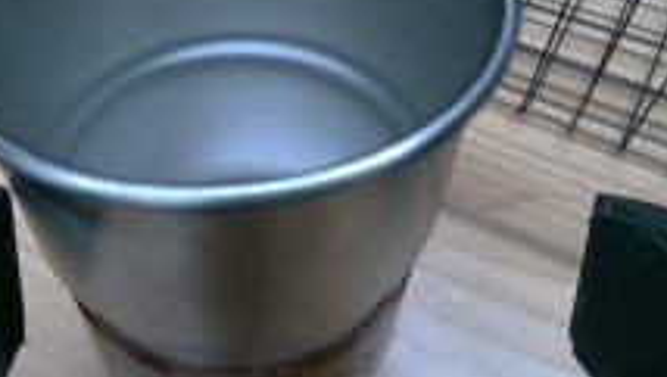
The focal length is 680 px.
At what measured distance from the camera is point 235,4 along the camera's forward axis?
0.131m

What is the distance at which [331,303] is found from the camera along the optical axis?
0.091 meters

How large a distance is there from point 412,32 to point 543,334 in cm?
7.6

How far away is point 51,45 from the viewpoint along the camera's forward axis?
112 millimetres

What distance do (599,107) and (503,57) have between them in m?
0.130

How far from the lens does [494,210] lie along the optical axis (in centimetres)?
17.5

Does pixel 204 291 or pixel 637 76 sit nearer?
pixel 204 291

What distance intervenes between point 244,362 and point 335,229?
38 mm

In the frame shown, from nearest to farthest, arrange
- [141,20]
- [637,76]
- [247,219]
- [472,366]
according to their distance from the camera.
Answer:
1. [247,219]
2. [141,20]
3. [472,366]
4. [637,76]

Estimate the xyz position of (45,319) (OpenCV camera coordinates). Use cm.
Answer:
(-6.6, 3.0, 14.7)

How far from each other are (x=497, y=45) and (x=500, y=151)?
0.353 ft

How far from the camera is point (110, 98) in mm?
129

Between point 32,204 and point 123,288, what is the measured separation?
17 millimetres

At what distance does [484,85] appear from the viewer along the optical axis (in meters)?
0.078

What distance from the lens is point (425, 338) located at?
152 millimetres

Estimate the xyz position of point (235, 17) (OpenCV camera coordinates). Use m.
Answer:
(-0.020, -0.034, 0.133)

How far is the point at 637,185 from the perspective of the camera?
183 millimetres

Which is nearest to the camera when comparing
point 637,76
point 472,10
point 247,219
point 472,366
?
point 247,219

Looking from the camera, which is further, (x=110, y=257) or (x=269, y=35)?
(x=269, y=35)

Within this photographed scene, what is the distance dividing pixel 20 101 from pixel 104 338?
0.043 metres

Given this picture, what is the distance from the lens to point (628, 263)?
0.279 ft

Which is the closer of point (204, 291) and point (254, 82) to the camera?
point (204, 291)

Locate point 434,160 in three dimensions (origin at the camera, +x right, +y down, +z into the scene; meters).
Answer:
(0.011, -0.003, 0.077)
